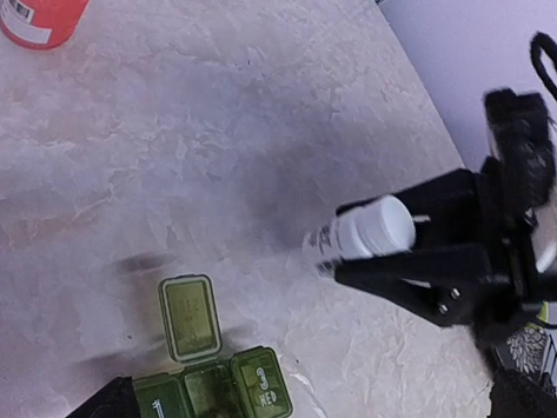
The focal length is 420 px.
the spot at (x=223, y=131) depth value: 29 centimetres
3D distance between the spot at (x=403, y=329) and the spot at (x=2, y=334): 30 centimetres
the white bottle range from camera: 21 centimetres
